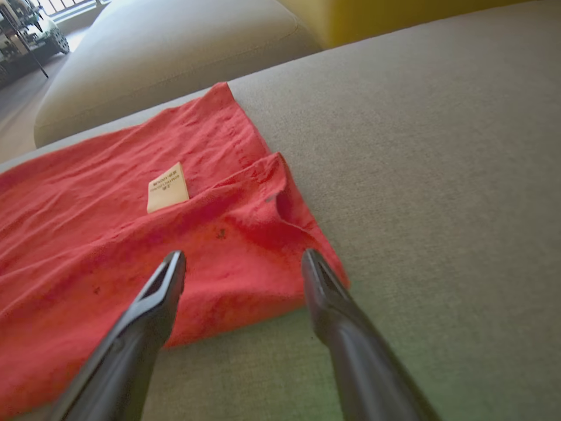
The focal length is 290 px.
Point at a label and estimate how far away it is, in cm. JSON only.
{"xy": [169, 192], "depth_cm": 18.1}
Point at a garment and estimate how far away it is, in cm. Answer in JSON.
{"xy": [5, 288], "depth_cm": 16.1}
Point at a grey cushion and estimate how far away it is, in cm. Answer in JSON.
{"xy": [163, 47], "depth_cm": 51.3}
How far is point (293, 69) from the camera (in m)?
0.270
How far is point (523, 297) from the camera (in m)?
0.106
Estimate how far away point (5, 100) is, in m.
1.995
